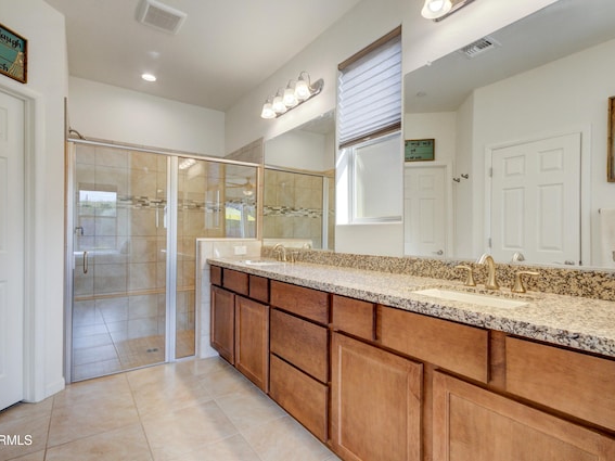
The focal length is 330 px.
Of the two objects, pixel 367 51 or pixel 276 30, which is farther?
pixel 276 30

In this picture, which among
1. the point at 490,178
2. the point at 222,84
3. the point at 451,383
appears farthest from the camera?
the point at 222,84

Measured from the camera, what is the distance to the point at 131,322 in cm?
279

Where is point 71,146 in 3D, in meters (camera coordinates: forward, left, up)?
(2.37, 1.71, 0.60)

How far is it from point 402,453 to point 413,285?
25.2 inches

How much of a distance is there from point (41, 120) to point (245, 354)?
6.57ft

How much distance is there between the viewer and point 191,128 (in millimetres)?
3935

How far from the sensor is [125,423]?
185cm

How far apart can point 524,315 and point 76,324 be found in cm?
280

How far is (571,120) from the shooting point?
123 centimetres

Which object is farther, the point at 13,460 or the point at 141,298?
the point at 141,298

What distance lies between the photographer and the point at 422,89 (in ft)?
5.83

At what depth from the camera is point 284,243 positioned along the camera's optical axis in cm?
297

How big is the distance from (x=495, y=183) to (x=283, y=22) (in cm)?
191

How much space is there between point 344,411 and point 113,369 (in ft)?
6.56

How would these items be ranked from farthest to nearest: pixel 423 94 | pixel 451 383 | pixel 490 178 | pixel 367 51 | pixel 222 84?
pixel 222 84
pixel 367 51
pixel 423 94
pixel 490 178
pixel 451 383

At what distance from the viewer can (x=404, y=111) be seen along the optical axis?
1875 millimetres

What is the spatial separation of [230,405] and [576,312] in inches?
73.6

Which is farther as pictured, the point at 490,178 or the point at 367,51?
the point at 367,51

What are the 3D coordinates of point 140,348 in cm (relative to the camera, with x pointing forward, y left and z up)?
(275, 139, -98)

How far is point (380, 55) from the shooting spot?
2060 mm

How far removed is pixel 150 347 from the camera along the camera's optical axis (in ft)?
9.06

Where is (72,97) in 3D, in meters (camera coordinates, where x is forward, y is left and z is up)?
(3.21, 2.30, 1.30)
